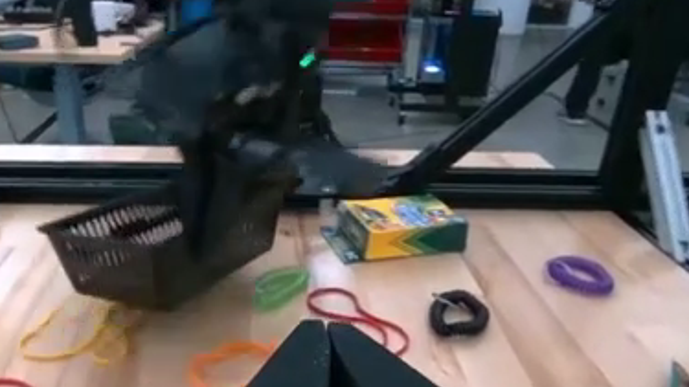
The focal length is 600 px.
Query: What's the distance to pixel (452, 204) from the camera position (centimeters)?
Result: 63.6
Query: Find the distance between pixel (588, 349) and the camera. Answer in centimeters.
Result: 42.3
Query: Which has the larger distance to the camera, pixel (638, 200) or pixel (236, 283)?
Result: pixel (638, 200)
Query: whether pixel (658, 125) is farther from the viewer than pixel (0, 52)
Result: no
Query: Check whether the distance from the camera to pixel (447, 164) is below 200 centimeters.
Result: yes
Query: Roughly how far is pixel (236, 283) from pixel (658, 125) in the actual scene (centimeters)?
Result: 43.9
